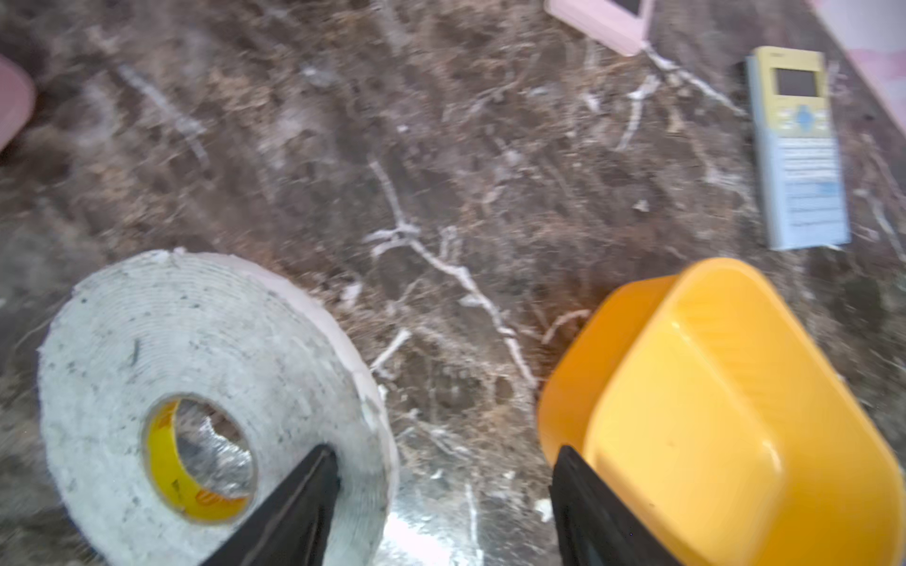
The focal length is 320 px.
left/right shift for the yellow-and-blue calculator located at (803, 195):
right by 0.305 m
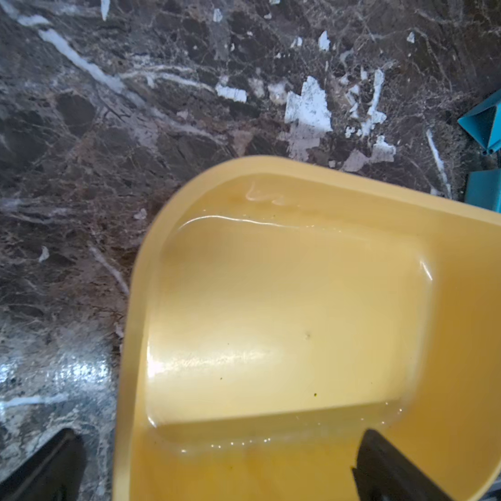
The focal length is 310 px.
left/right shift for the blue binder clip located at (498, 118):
right by 0.191 m
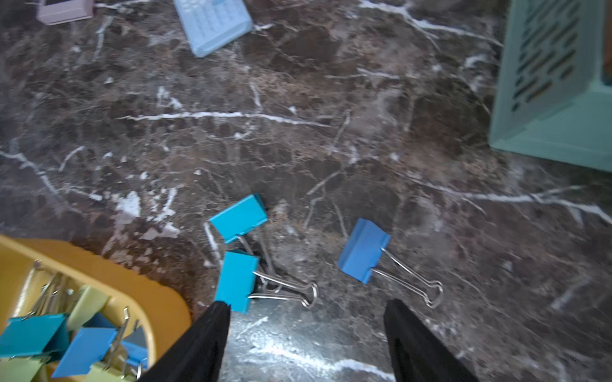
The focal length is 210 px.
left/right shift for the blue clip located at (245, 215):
left by 0.061 m
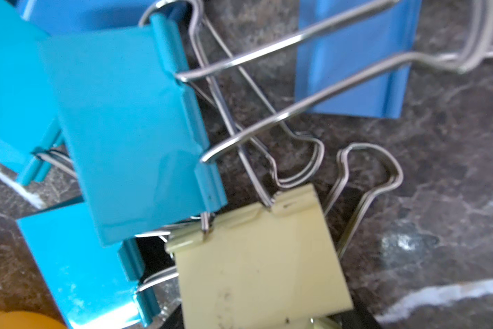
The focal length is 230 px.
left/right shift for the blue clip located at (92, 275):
left by 0.066 m
